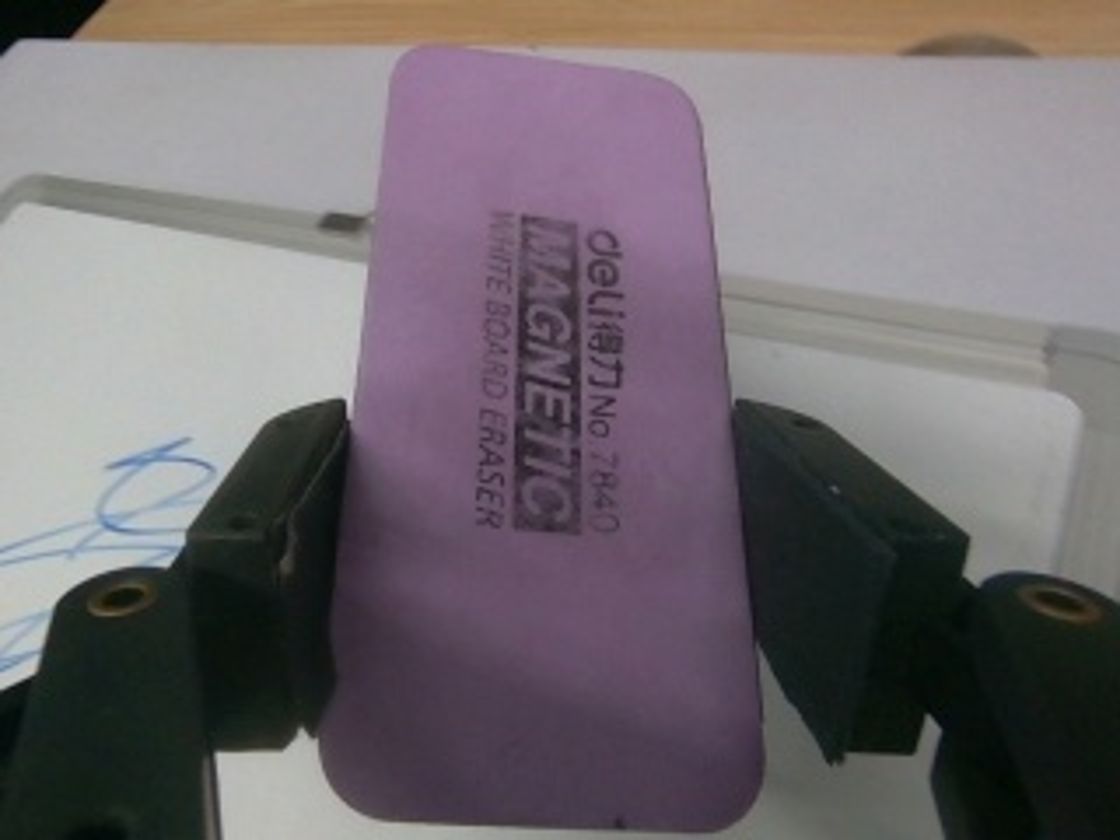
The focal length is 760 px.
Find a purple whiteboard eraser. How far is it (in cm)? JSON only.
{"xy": [547, 705], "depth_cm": 8.3}
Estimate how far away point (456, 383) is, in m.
0.09
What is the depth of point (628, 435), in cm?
9.3
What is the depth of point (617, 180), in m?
0.11
